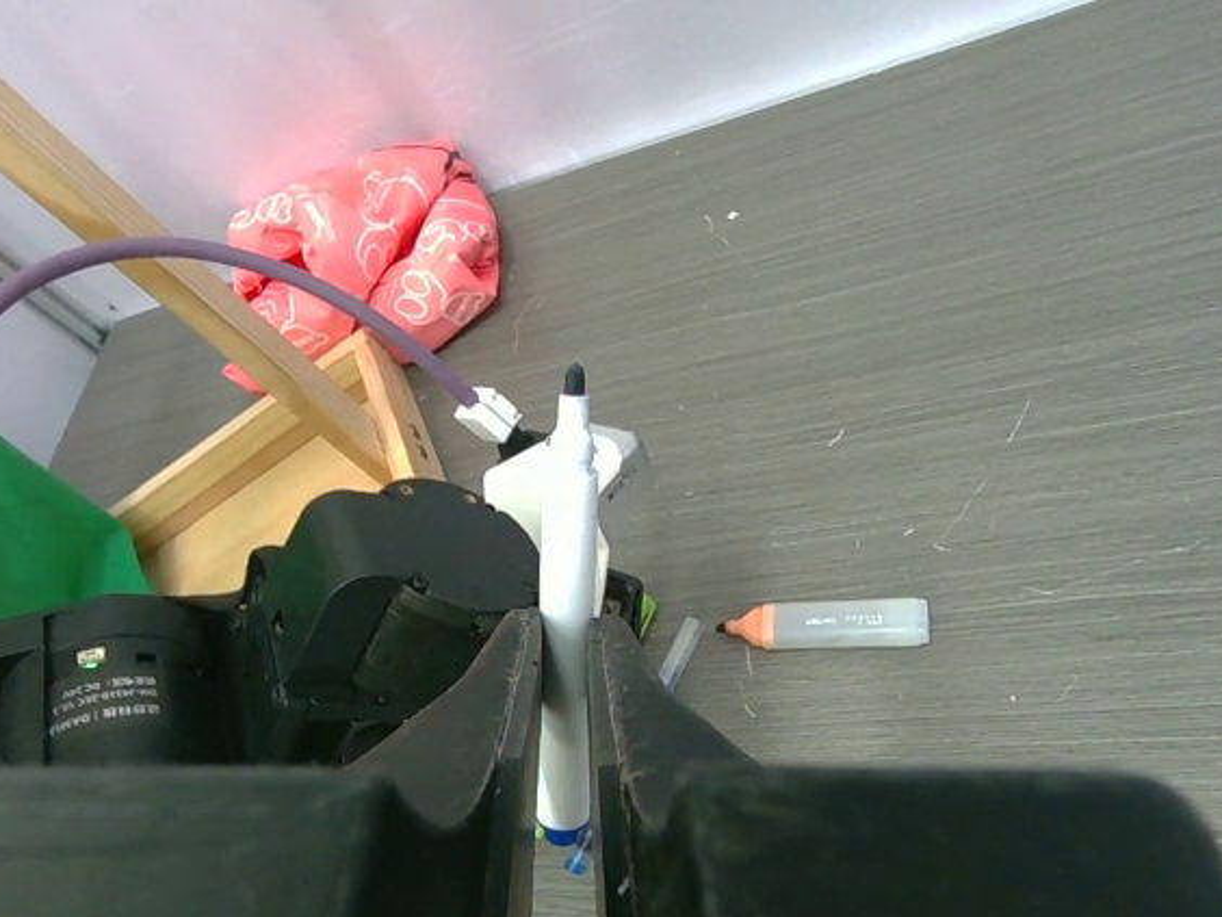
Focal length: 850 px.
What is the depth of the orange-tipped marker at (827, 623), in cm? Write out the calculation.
Physical span ≈ 10.1 cm
Opposite edges: (720, 626), (928, 622)
Span in the image = √((928 - 720)² + (626 - 622)²) = 208 px
Depth = focal length × physical span / span in the image = 850 × 10.1 / 208 = 41.3 cm
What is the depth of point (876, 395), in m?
0.48
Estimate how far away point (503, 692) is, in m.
0.10
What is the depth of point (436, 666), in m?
0.24
